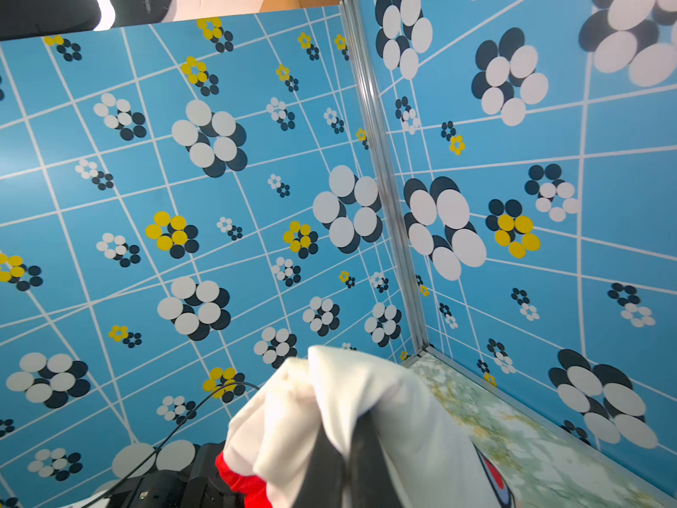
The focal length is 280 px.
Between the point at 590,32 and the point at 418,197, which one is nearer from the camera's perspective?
the point at 590,32

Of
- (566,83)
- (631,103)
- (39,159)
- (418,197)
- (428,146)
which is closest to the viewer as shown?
(631,103)

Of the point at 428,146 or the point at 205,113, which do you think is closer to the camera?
the point at 205,113

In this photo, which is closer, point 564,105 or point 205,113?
point 564,105

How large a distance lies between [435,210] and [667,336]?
1.423ft

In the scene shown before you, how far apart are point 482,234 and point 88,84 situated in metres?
0.805

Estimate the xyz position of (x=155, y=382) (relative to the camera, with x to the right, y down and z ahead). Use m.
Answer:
(-0.402, 0.264, 0.627)

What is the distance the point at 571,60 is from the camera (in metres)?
0.387

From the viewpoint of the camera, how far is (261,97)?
0.629 metres

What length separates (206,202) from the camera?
0.612 meters

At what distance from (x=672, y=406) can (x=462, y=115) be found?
1.827 ft

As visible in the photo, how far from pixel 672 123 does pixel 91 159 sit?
86.7 cm

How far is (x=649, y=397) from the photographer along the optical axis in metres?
0.459

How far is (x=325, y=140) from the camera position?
0.716 m

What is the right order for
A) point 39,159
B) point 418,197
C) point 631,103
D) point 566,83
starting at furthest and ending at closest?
1. point 418,197
2. point 39,159
3. point 566,83
4. point 631,103

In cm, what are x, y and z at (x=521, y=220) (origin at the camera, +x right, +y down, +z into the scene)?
(34.2, -6.0, 53.0)

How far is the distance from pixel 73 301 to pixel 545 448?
37.92 inches

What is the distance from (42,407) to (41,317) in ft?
0.544

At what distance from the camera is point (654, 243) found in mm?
386

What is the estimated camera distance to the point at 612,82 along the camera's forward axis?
362 millimetres

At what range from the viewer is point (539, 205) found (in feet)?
1.628

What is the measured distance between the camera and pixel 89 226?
1.727 feet

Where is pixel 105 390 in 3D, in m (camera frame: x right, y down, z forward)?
(-0.477, 0.261, 0.585)
